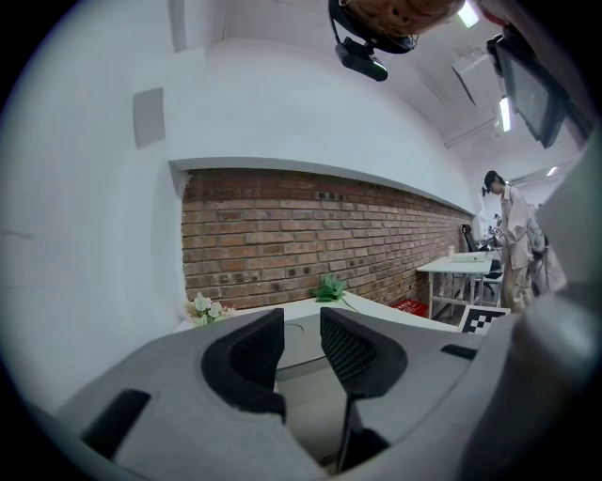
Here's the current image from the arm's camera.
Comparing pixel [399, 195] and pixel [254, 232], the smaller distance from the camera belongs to pixel [254, 232].
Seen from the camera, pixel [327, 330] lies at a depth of 10 cm.
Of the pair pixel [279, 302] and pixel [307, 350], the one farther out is pixel [279, 302].
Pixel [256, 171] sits 68 cm from the camera.
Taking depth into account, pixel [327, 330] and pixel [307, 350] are 22 cm apart.
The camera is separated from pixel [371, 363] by 5 cm.
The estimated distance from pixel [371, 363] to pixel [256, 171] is 80 cm.
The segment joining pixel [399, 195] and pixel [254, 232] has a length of 120 cm.
